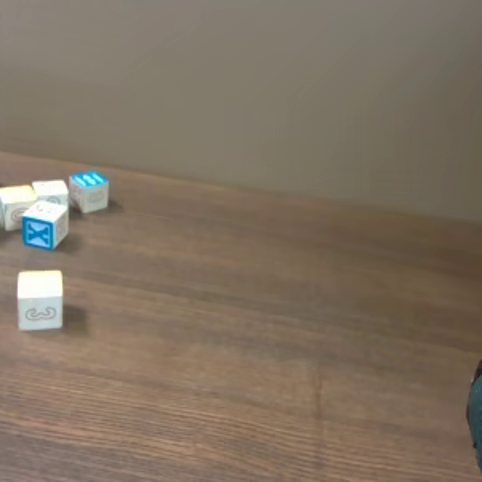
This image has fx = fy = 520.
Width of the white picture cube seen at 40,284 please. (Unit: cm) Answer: Something like 3 centimeters.
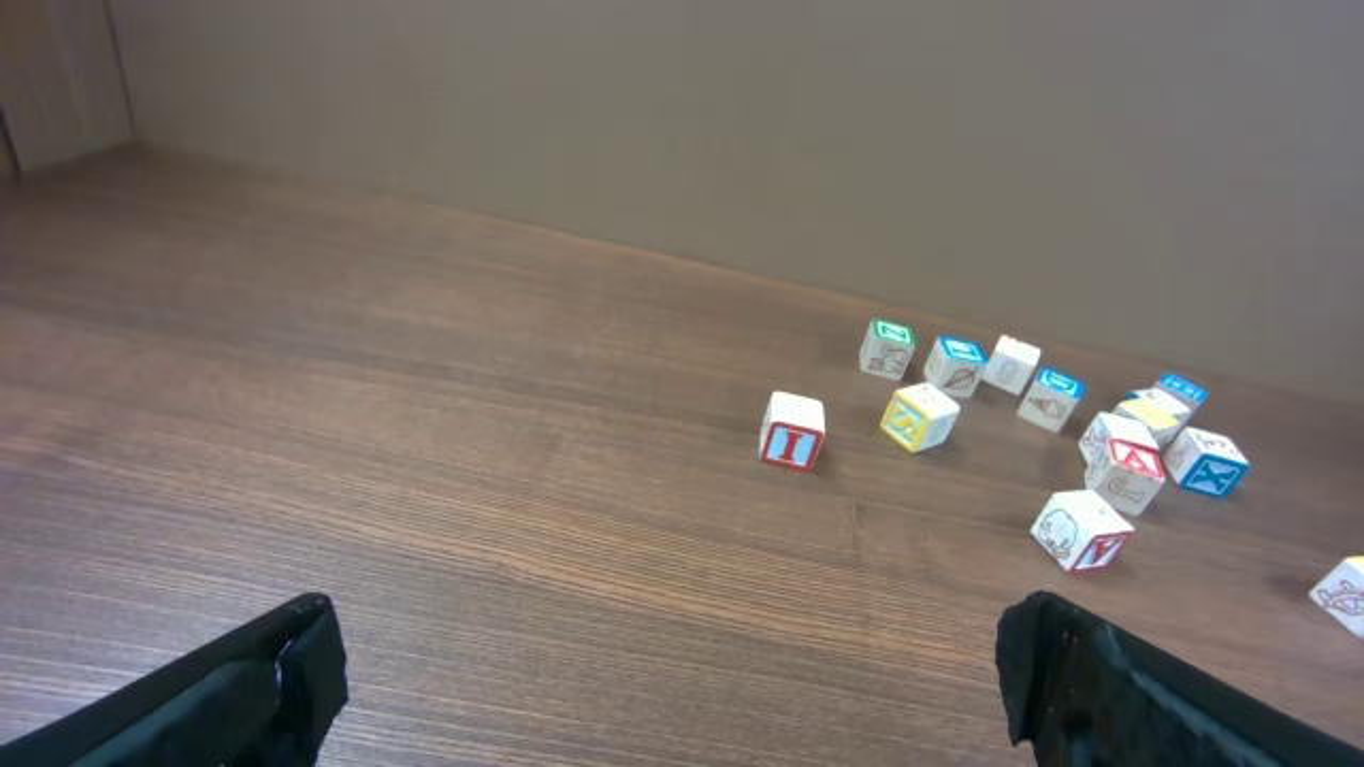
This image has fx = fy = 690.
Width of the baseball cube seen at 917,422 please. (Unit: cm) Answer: Something like 4 centimeters.
